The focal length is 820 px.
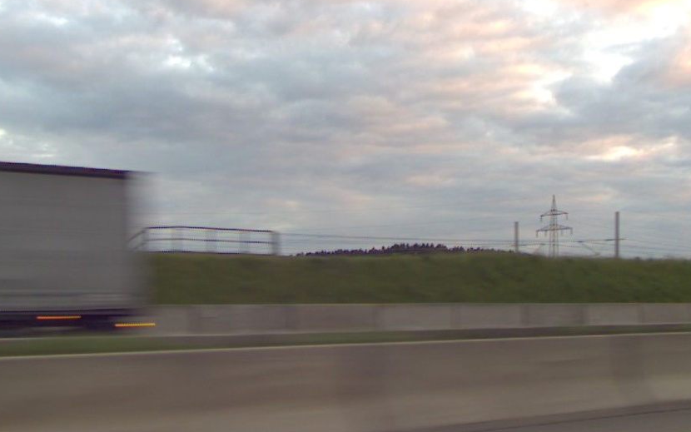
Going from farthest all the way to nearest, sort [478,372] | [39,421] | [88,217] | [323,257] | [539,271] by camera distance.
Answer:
[539,271] → [323,257] → [88,217] → [478,372] → [39,421]

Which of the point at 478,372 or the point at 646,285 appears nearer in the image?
the point at 478,372

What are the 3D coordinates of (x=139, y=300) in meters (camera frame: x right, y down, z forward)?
(-4.62, 1.83, 18.08)

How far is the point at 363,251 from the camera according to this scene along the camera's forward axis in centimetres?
3733

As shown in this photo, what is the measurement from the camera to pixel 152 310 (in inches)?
735

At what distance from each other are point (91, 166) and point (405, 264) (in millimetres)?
21320

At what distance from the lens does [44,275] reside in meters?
17.0

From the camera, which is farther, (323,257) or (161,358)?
(323,257)

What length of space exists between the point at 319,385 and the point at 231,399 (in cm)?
85

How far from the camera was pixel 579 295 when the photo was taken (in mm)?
39946

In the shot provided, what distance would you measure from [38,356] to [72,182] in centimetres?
1239

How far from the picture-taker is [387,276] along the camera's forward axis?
117 feet

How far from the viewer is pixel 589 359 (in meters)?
8.77

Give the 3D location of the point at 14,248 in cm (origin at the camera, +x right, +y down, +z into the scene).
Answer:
(-691, 64, 1681)

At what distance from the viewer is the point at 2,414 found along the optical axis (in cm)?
562

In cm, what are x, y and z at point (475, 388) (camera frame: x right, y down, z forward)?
(126, 160, 791)

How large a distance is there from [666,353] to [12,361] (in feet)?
23.4

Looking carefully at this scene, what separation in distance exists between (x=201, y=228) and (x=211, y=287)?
1.34 metres

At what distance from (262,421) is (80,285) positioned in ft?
39.2

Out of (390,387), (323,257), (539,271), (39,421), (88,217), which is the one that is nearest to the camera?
(39,421)

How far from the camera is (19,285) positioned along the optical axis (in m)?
16.8

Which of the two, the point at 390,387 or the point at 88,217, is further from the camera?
the point at 88,217

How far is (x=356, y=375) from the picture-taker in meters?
7.25
